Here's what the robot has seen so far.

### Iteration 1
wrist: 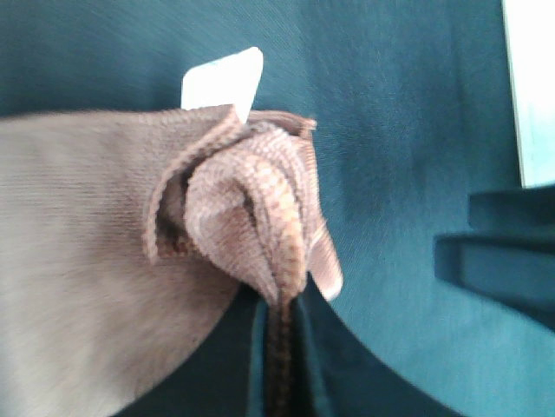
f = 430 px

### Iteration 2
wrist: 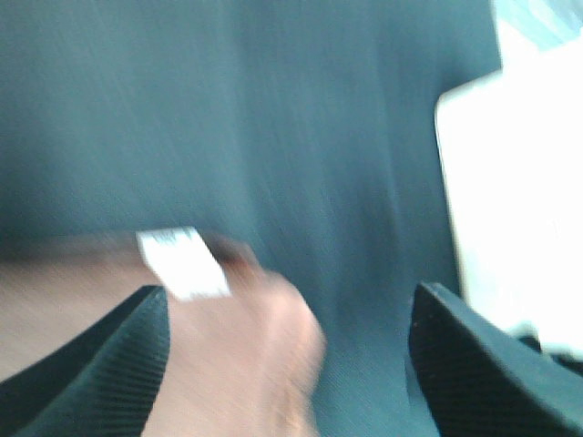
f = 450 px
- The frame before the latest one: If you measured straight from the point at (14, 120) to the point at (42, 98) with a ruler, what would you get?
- 15 mm or so.
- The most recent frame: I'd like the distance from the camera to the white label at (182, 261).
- Roughly 247 mm from the viewpoint.
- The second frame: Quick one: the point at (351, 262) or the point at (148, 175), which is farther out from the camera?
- My answer is the point at (351, 262).
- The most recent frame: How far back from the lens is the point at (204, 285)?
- That's 253 mm.
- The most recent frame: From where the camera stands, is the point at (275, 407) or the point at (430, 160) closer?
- The point at (275, 407), it seems.
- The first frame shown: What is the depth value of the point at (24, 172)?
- Around 170 mm.
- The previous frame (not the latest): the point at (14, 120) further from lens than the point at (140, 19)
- No
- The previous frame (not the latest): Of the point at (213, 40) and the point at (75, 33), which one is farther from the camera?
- Probably the point at (213, 40).
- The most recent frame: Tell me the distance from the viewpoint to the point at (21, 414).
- About 63 mm from the camera.
